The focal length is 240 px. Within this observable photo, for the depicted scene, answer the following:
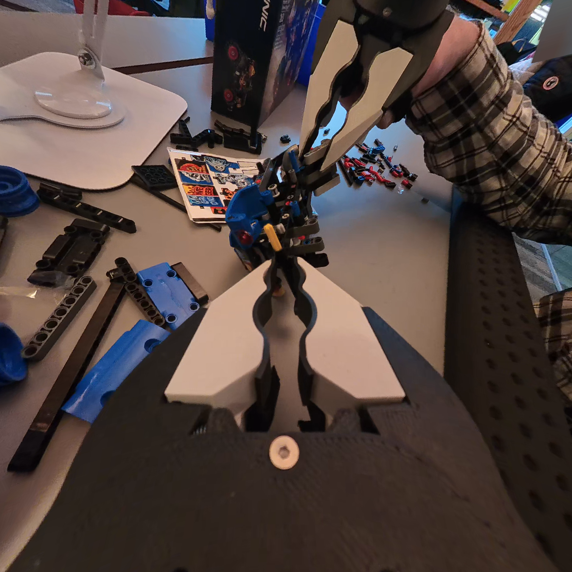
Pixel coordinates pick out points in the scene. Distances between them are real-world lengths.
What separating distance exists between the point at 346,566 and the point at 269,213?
0.156m

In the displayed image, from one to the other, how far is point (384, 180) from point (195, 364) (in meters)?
0.402

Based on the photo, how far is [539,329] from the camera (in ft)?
0.832

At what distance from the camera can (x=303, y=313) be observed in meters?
0.108

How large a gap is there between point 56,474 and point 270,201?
0.585ft

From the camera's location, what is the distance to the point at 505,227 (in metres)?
0.369

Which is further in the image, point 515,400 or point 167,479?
point 515,400

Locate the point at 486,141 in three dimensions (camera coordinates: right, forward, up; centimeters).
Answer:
(23.9, 28.6, 17.3)

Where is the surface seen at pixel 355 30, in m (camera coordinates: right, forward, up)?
(0.056, 0.194, 0.206)

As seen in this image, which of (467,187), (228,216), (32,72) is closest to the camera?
(228,216)

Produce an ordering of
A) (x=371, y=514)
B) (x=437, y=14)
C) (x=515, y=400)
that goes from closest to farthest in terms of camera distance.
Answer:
(x=371, y=514), (x=437, y=14), (x=515, y=400)

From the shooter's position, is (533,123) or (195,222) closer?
(195,222)

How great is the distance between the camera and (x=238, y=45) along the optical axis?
28.4 cm

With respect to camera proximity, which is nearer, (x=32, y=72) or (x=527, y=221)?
(x=32, y=72)

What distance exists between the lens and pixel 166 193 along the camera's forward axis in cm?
23.0

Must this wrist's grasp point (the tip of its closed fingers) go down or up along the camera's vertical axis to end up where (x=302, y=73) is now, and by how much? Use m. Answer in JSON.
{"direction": "up", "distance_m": 0.432}

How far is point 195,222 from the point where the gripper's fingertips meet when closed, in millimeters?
113

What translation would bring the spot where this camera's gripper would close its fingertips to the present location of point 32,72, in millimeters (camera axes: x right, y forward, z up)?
(-275, 108, 215)

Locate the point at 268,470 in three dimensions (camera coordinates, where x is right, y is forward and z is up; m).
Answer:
(-0.003, 0.047, -0.036)

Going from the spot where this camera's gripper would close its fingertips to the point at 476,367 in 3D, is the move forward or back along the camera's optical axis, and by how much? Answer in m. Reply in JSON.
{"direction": "forward", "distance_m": 0.051}

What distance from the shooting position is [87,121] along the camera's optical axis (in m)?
0.239

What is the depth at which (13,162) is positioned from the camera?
0.193 meters

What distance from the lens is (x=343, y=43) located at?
0.626 ft

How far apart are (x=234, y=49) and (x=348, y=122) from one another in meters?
0.207

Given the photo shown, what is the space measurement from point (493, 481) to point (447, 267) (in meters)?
0.310

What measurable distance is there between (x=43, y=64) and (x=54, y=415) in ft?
1.278

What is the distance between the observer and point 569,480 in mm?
165
